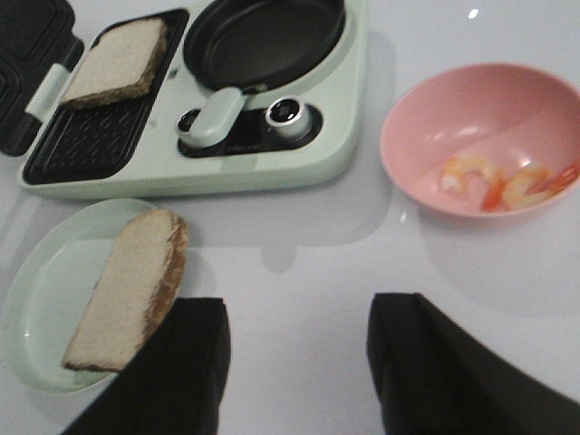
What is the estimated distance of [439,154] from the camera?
0.348 metres

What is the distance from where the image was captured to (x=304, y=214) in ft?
1.254

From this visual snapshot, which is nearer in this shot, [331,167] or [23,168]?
[331,167]

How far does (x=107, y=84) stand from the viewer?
1.506ft

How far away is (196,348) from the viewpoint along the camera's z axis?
0.096 metres

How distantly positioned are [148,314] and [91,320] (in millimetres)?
57

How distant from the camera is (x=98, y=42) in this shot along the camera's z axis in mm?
531

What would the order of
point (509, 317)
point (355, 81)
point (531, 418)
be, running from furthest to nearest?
point (355, 81) → point (509, 317) → point (531, 418)

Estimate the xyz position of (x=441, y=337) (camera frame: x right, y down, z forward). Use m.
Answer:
(0.031, 0.026, 0.090)

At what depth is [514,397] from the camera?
0.232 feet

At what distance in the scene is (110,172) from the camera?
406 millimetres

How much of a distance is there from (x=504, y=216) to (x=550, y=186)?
0.065 m

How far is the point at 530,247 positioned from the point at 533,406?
268 millimetres

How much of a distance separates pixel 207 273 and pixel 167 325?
0.285 m

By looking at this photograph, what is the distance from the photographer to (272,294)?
0.352 m

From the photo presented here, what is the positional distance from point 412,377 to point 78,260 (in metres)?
0.420

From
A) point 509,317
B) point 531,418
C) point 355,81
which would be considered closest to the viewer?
point 531,418

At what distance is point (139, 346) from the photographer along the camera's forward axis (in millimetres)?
329

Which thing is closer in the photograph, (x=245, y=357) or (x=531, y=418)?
(x=531, y=418)

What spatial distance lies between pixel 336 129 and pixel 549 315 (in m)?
0.188

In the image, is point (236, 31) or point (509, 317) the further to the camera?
point (236, 31)

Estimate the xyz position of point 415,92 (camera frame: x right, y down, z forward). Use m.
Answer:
(0.095, -0.085, 0.333)

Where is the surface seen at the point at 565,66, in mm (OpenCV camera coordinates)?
(229, -116, 371)
